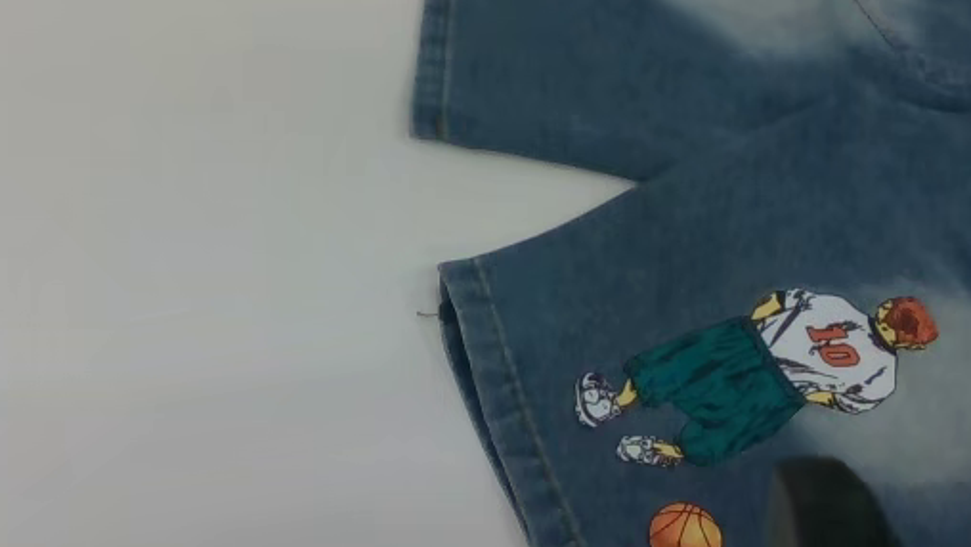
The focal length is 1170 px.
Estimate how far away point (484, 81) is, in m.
0.589
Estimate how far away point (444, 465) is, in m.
0.467
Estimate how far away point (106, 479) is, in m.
0.451
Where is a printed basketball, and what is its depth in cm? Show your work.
Location: (687, 536)
Edges: (648, 536), (721, 536)
Size in the image = 721 − 648 = 73 px
Actual size ≈ 2.8 cm
Depth = focal length × actual size / size in the image = 1170 × 2.8 / 73 = 44.9 cm
